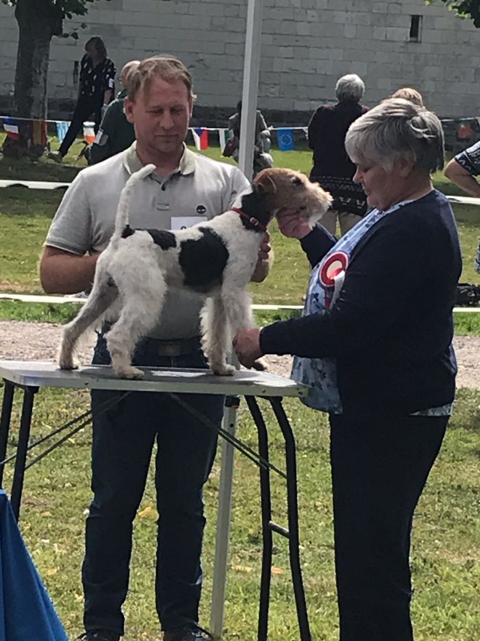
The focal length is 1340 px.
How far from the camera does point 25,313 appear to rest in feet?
37.5

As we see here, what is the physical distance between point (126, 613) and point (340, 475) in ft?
5.46

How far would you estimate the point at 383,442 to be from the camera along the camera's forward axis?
3.74m

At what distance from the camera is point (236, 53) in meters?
38.8

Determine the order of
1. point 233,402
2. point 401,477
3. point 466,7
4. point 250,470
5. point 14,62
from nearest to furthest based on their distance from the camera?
point 401,477, point 233,402, point 250,470, point 466,7, point 14,62

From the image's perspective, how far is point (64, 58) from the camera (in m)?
37.7

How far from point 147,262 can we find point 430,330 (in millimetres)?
837

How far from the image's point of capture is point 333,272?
381 cm

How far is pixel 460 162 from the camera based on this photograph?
8746mm

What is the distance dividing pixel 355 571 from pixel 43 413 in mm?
4687

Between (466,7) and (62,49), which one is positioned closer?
(466,7)

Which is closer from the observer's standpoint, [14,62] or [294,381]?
[294,381]

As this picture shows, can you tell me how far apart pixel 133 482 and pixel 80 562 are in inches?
54.4

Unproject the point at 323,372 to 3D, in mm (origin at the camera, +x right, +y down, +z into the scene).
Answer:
(243, 152, 3877)

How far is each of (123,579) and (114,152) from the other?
23.4ft

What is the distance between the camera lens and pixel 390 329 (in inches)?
145

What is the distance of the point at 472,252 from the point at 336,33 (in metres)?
22.4

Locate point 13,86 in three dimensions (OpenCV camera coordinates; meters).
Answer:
(-6.31, -6.52, 37.27)

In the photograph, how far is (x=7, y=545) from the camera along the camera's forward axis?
111 inches

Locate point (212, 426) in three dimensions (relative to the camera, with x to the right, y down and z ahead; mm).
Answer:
(-83, 323, 4070)

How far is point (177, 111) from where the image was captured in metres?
4.18

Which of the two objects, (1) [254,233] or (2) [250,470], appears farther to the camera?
(2) [250,470]

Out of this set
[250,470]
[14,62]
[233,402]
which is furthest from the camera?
[14,62]
